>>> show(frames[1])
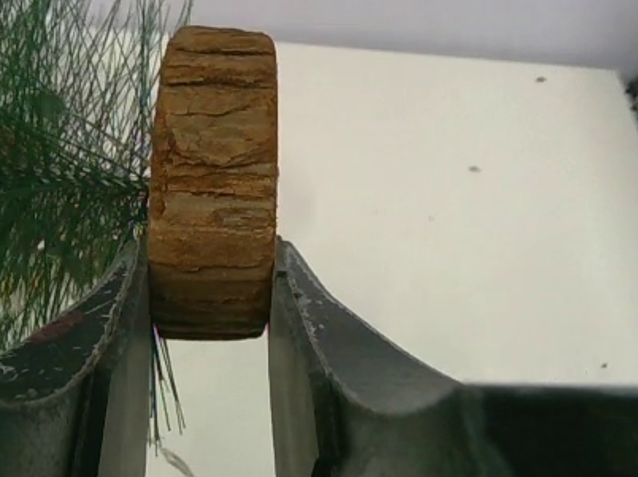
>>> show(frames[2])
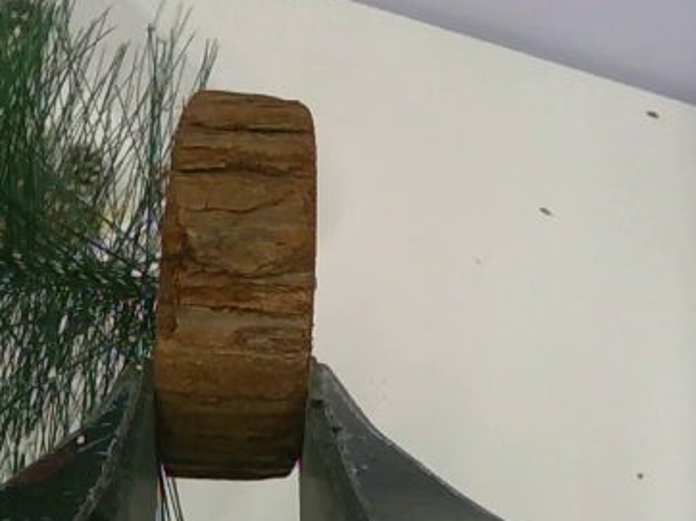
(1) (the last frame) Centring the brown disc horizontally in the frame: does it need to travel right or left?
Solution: right
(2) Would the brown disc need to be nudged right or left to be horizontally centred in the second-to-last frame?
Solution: right
